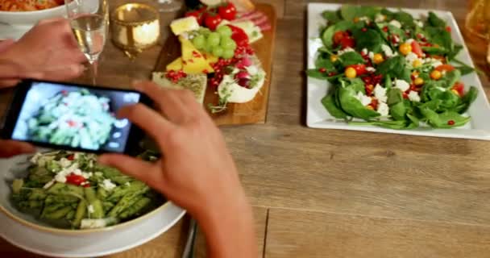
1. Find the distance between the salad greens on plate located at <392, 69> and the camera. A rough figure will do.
1.2m
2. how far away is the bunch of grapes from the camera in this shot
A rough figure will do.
1.2m
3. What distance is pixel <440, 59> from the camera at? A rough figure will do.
1.3m
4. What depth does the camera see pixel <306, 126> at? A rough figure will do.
1.1m
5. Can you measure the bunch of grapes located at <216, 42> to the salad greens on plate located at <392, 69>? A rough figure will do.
0.3m
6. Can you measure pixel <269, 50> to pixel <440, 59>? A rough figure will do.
0.3m
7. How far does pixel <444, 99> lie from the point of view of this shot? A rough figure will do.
1.2m
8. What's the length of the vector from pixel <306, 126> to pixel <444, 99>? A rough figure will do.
0.2m
